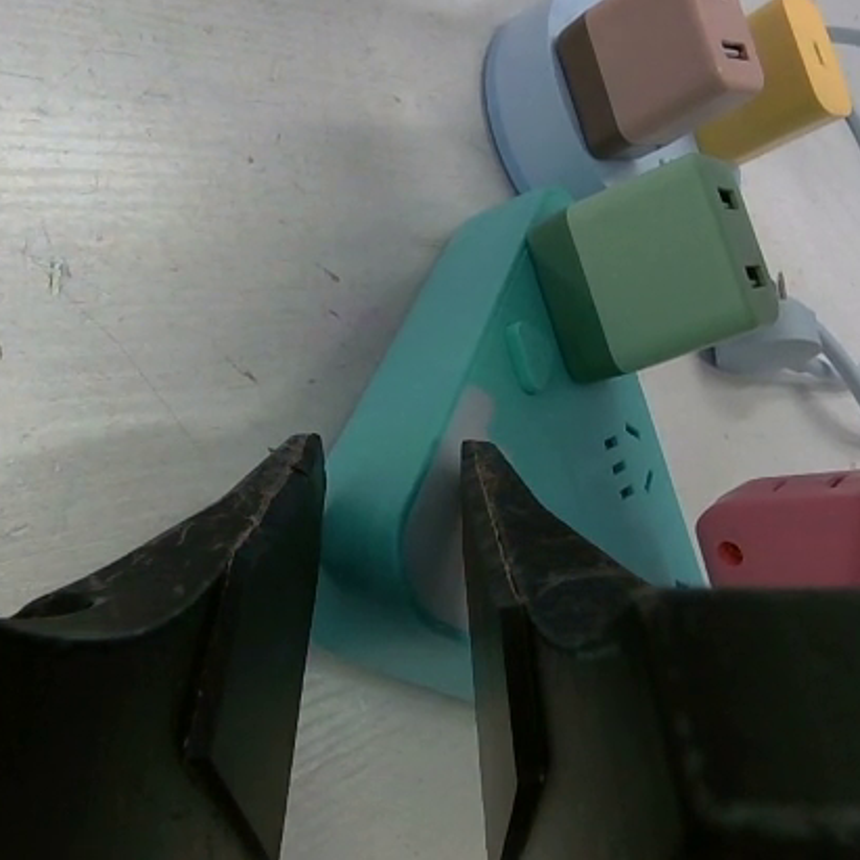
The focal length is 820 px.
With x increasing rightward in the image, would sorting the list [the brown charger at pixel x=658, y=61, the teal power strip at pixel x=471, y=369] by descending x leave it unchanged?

yes

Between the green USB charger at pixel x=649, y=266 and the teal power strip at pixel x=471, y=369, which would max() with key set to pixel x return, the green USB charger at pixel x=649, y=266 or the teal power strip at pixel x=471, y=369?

the green USB charger

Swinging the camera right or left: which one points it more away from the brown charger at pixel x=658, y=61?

left

